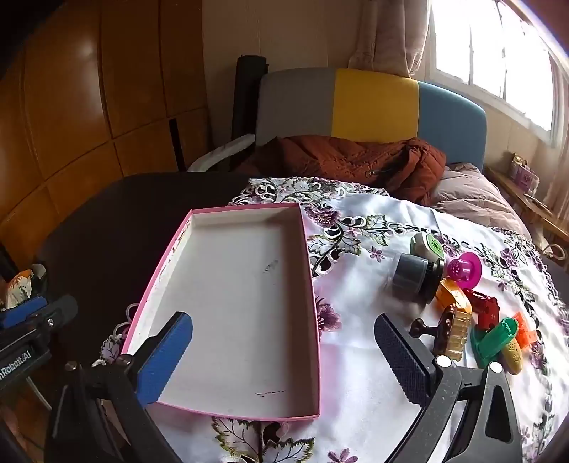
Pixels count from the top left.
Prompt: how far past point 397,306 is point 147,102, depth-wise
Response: 542 mm behind.

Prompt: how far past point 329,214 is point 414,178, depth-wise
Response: 186 mm behind.

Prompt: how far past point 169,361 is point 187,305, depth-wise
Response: 161 mm behind.

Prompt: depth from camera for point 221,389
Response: 166 mm.

